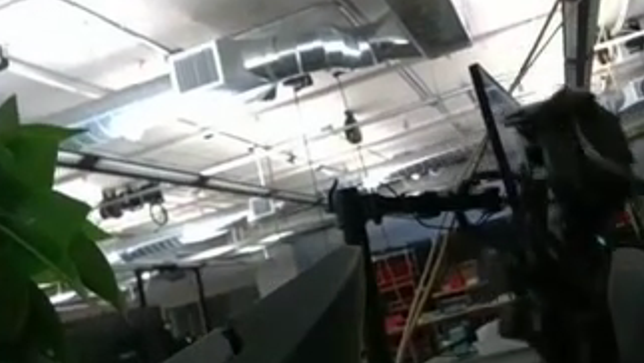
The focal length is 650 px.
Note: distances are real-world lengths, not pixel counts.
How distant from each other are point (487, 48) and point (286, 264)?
242.5 cm

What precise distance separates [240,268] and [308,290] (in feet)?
17.77

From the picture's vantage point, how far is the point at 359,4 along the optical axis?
3771 mm

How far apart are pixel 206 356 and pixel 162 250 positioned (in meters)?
5.42

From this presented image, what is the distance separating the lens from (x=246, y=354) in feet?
0.23

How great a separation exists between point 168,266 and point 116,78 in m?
1.75

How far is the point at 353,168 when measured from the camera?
5.70 metres

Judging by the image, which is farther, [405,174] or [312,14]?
[405,174]

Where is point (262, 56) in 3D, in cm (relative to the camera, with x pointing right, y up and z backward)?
(-31.0, 67.2, -355.5)

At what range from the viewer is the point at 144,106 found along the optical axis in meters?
3.80

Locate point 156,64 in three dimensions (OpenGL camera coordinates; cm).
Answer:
(-96.6, 69.9, -403.5)

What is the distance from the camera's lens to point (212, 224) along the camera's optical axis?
5.43 meters

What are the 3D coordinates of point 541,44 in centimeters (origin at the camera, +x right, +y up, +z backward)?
(148.3, 92.8, -418.8)

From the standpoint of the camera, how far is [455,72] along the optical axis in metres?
4.87

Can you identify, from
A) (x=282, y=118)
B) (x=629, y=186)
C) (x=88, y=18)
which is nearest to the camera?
(x=629, y=186)

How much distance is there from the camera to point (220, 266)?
5405mm

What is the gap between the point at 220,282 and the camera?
17.626 feet

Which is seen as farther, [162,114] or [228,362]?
[162,114]

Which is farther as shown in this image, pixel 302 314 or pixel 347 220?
pixel 347 220

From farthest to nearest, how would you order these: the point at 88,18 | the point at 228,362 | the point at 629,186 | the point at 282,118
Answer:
the point at 282,118 → the point at 88,18 → the point at 629,186 → the point at 228,362

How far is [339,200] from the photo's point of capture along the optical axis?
1.19 m

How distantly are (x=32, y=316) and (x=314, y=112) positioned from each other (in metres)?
5.02

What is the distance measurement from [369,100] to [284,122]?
702 mm
